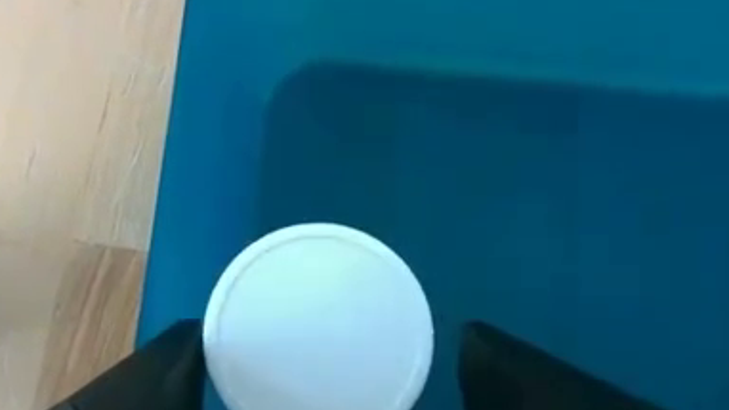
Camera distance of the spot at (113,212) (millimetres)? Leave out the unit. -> 169
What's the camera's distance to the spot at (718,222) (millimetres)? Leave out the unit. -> 186
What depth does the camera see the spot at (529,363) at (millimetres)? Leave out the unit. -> 89
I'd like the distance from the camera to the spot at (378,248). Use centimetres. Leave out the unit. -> 10.2
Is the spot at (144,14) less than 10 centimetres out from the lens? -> No
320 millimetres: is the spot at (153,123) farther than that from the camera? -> No
